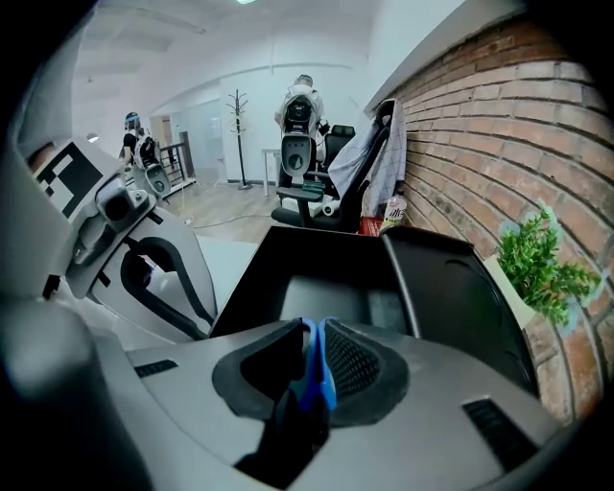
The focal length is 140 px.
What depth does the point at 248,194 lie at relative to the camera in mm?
2162

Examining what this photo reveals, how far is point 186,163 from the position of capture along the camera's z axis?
2312 millimetres

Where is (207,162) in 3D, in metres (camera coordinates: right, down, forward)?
(-2.070, -1.770, 2.326)

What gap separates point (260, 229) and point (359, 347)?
155.4cm

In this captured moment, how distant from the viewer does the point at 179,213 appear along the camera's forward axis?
5.473 feet

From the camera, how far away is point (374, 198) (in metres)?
0.75

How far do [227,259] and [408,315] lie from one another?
0.23 m

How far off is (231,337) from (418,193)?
0.79m

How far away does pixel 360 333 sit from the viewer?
76 mm

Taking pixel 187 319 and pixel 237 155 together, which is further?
pixel 237 155

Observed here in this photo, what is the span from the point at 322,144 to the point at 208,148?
226.2 cm

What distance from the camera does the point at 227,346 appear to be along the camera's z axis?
5.5 centimetres

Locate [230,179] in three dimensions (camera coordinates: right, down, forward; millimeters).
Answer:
(-1496, -1325, 2405)

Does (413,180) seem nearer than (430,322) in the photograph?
No

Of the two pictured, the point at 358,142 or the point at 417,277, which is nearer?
the point at 417,277

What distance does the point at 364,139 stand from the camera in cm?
67.4

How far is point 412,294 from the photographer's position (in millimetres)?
88

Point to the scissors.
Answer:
[328,379]
